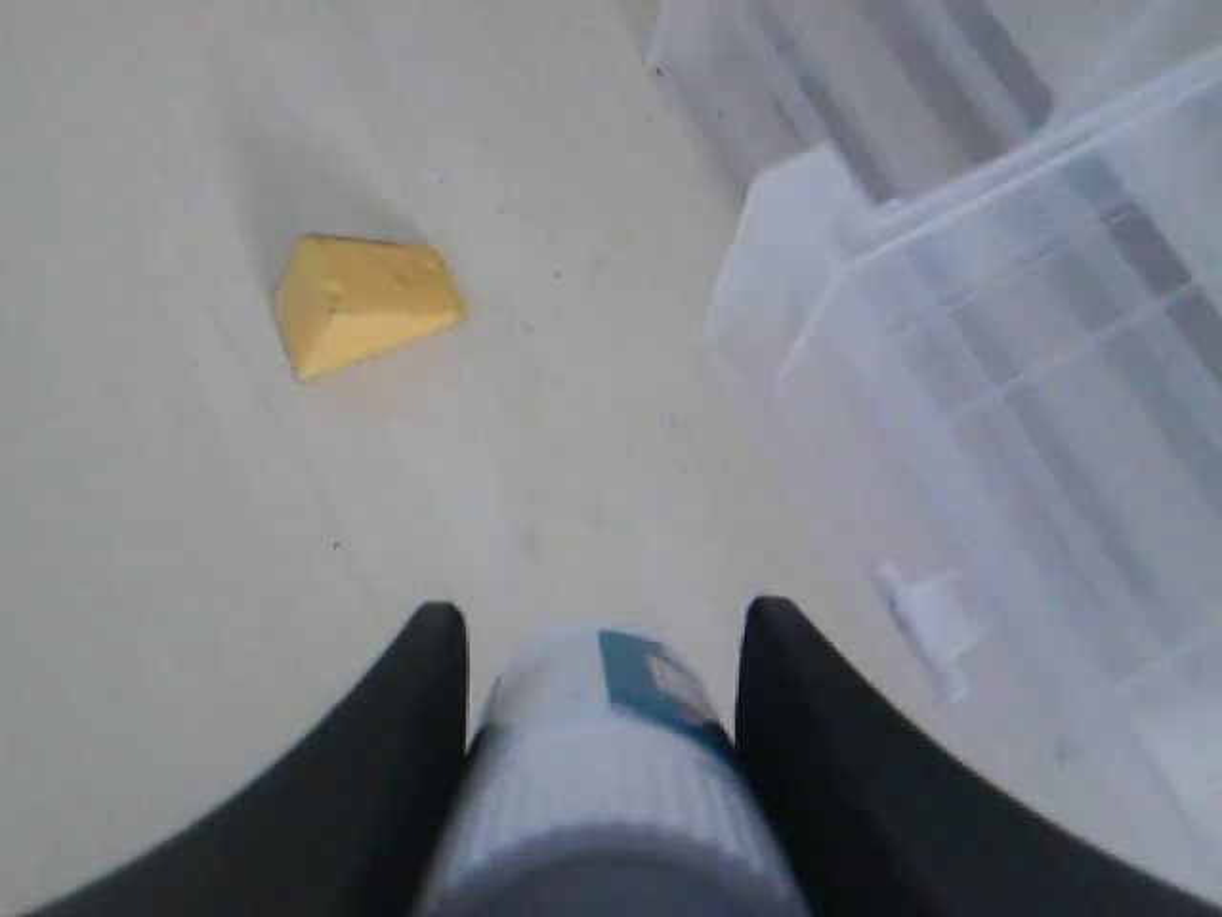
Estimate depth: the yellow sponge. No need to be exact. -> The yellow sponge sits about 34 centimeters away.
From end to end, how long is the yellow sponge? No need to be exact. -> It's 7 centimeters long.
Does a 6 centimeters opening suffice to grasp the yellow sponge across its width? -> yes
